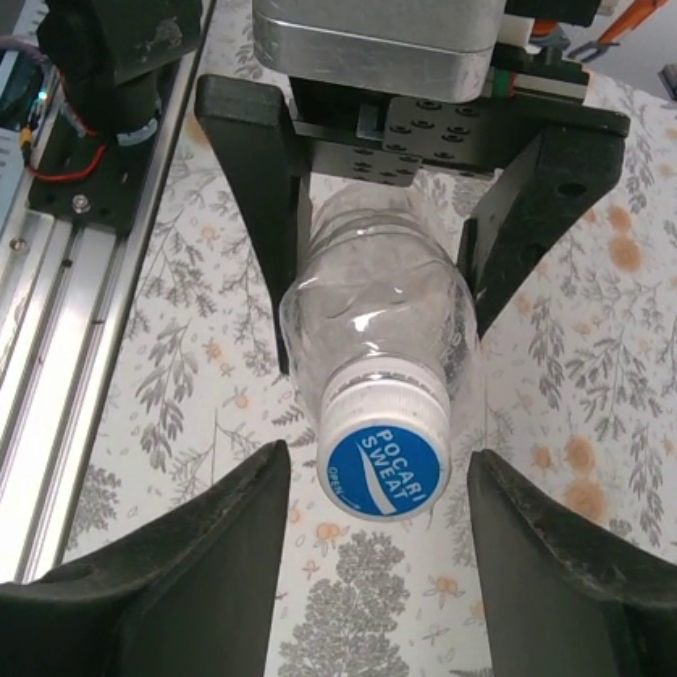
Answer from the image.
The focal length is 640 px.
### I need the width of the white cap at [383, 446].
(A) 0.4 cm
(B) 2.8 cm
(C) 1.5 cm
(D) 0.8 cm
(B)

